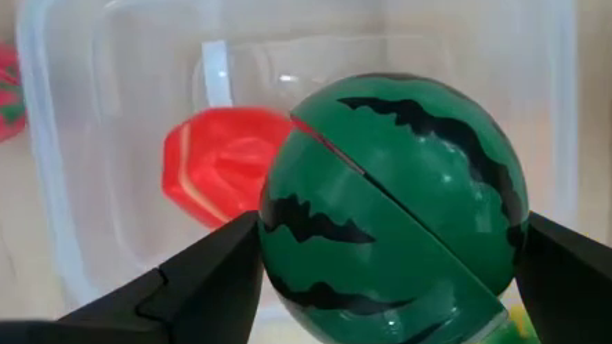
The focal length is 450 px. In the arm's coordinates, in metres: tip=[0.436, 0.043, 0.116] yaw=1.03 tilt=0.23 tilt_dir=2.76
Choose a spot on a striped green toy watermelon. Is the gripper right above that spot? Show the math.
Striped green toy watermelon: at (390, 232)
Spot straight below the gripper: (396, 229)
Offset right in the image ≈ -0.004 m
Offset up in the image ≈ 0.008 m
Image right, in the arm's axes = (cos(yaw), sin(yaw)) = (cos(1.03), sin(1.03)) = (0.515, 0.857)
Image up, in the arm's axes = (-sin(yaw), cos(yaw)) = (-0.857, 0.515)
Move = offset right × image right + offset up × image up = -0.004 × (0.515, 0.857) + 0.008 × (-0.857, 0.515) = (-0.009, 0.001) m
New position = tip + move = (0.436, 0.043) + (-0.009, 0.001) = (0.427, 0.044) m
Length of the move = √((-0.009)² + 0.001²) = 0.009 m
Lined up (within 0.02 m)? 0.009 < 0.02, so yes
